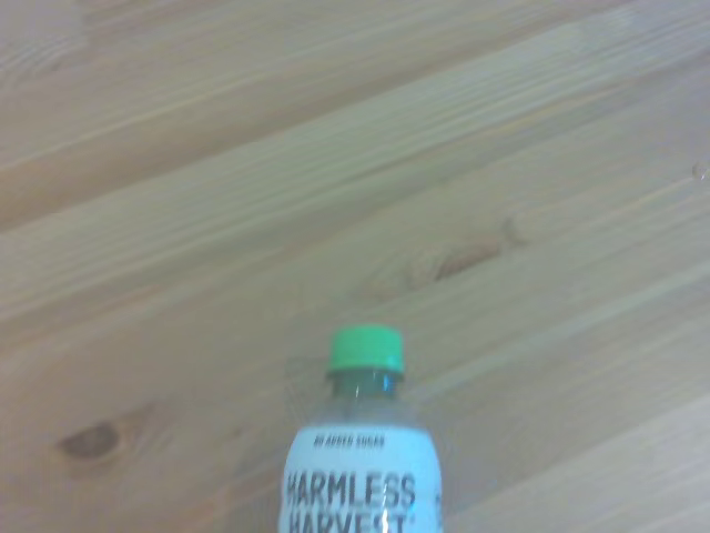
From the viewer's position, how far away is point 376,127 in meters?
0.346

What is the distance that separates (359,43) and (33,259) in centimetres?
19.7

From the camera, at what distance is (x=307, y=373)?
301mm

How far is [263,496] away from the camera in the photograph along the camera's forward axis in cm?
28.3

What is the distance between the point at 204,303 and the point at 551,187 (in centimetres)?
17.5

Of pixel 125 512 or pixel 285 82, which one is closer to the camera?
pixel 125 512

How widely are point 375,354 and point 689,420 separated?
14.2 centimetres

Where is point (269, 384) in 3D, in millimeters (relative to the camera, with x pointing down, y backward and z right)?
(50, -299, -37)

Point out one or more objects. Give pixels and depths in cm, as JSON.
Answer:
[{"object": "cap", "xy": [366, 348], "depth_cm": 26.0}]

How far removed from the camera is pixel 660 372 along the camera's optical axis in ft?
0.984

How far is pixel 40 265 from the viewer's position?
32.1 cm

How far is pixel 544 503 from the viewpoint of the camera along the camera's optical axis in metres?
0.281

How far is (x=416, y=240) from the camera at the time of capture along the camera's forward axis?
32.3 centimetres

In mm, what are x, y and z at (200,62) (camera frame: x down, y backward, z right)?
(-109, -362, -80)

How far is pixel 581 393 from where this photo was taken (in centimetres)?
29.7

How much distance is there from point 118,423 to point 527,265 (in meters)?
0.195
